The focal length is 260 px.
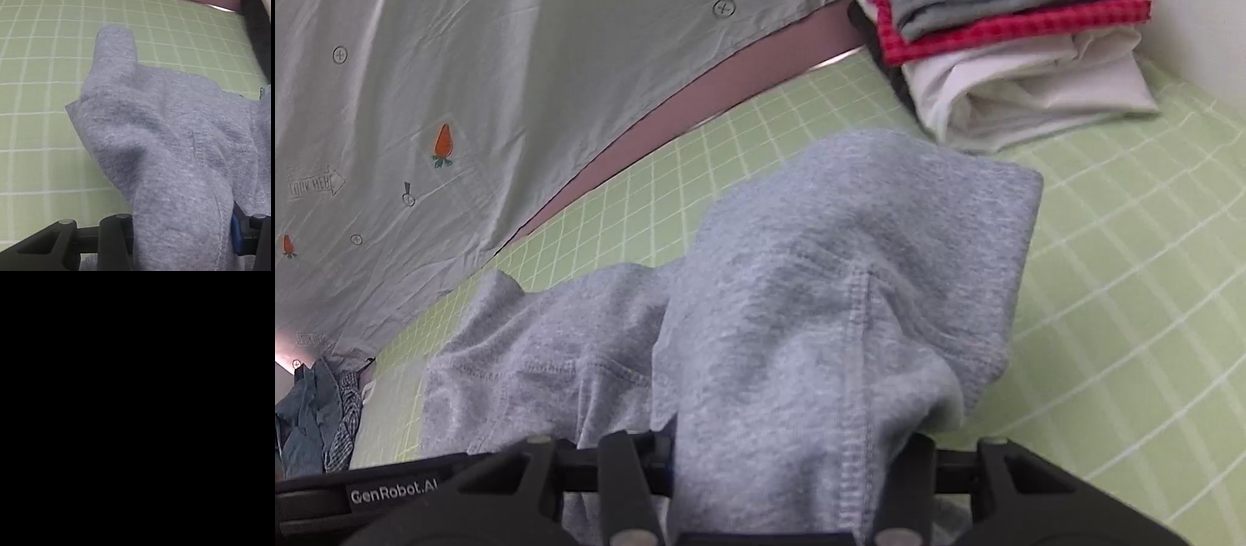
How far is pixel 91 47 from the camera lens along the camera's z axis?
15.28 inches

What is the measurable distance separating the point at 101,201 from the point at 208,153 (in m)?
0.16

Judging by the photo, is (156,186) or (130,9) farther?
(130,9)

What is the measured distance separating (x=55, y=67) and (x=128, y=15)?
192 millimetres

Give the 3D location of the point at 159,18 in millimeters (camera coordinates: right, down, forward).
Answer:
(39, -231, 478)

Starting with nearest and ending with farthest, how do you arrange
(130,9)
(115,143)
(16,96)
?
1. (115,143)
2. (16,96)
3. (130,9)

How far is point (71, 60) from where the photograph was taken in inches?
14.33

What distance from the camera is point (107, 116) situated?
5.09 inches

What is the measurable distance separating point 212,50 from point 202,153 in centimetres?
38.2

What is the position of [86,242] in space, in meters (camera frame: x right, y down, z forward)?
(-0.020, 0.039, 0.091)

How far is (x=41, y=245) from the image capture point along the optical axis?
0.09 metres

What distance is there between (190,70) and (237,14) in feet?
1.00

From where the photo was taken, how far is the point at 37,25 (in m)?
0.39

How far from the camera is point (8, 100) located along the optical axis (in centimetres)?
30.6

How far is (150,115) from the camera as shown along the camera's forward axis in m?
0.13

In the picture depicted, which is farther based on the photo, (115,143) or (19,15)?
(19,15)

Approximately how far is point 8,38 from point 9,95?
0.12m

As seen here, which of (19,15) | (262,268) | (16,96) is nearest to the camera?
(262,268)

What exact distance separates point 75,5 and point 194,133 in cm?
41.4

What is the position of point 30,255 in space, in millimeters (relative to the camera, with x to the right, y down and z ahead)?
(-35, 36, 71)

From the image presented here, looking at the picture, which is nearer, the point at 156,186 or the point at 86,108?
the point at 156,186

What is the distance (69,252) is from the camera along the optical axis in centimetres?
8.0

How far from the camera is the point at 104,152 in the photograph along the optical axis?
0.12 meters
